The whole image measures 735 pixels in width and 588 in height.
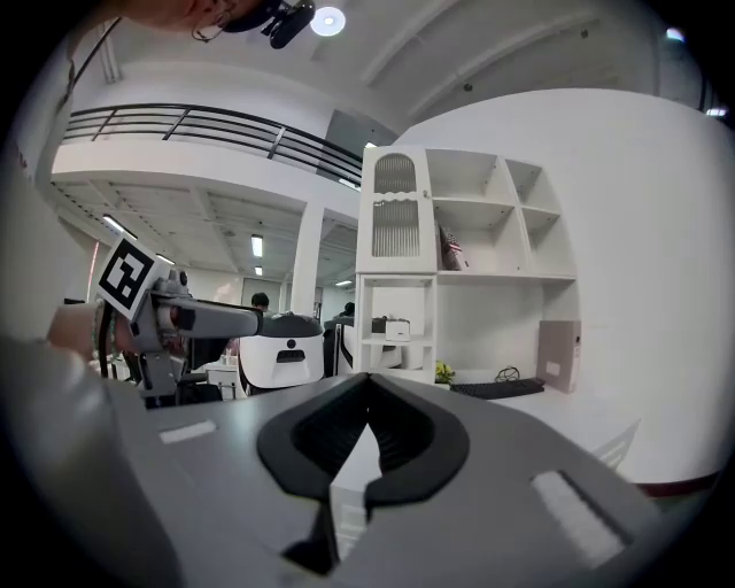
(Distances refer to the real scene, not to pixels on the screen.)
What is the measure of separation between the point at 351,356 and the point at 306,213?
63.23 inches

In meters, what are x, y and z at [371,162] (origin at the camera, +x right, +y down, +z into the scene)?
(0.009, -0.603, 0.704)

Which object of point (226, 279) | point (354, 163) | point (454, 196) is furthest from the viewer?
point (226, 279)

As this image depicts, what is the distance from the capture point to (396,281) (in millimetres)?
699

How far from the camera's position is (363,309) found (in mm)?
644

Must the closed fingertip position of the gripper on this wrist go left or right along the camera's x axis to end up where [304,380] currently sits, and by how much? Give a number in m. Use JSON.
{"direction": "left", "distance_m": 0.386}

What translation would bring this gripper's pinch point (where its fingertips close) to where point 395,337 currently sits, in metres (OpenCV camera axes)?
(0.100, 0.111, 0.495)

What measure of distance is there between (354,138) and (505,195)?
365.4 centimetres

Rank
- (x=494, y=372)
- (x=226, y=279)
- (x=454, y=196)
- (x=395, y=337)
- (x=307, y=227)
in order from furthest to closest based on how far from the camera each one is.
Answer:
(x=226, y=279)
(x=307, y=227)
(x=454, y=196)
(x=494, y=372)
(x=395, y=337)

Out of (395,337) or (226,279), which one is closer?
(395,337)

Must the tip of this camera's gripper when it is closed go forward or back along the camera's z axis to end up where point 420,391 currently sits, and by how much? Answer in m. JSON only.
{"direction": "back", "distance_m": 0.024}

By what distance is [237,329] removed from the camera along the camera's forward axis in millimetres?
135

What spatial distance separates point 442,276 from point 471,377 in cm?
52.8

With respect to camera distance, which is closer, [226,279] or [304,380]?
[304,380]

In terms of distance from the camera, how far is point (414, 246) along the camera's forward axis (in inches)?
24.60

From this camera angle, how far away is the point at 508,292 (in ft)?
3.001

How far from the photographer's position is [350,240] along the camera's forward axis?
3.214 meters

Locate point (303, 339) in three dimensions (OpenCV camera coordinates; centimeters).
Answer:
(-39.7, 29.2, 99.1)

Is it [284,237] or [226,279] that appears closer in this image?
[284,237]

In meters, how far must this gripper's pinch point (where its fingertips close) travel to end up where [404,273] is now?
0.549

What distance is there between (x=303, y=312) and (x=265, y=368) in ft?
3.136

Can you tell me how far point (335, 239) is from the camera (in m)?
3.176

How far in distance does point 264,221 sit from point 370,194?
2660 mm

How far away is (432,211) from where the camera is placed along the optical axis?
2.053 feet

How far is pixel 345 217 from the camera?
2.129m

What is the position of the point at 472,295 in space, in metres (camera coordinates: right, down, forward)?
(0.723, 0.032, 1.114)

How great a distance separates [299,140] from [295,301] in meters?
2.258
